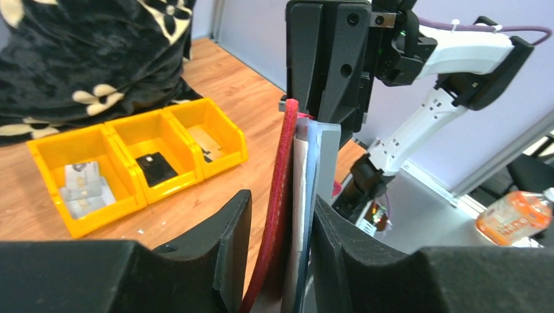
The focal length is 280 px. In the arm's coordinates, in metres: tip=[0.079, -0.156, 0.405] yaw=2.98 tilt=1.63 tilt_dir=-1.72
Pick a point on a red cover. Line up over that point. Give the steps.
Red cover: pixel (264, 293)
Where the gripper would land: below the picture
Offset right in the picture: about -0.006 m
Offset up in the picture: about -0.051 m (measured in the arm's xy plane; from this camera angle, the point appears above the landing spot)
Picture right, in the arm's axes = (cos(yaw), sin(yaw)) = (cos(2.98), sin(2.98)) = (-0.987, 0.161)
Picture up, in the arm's axes = (-sin(yaw), cos(yaw)) = (-0.161, -0.987)
Move = offset right * picture right + offset up * picture up = -0.006 * (-0.987, 0.161) + (-0.051) * (-0.161, -0.987) = (0.014, 0.049) m
Target = tip + move = (0.079, -0.156) + (0.014, 0.049) = (0.093, -0.107) m
Distance to move = sqrt(0.014^2 + 0.049^2) = 0.051 m
Lined up to begin with (within 0.02 m)? 0.051 >= 0.02, so no
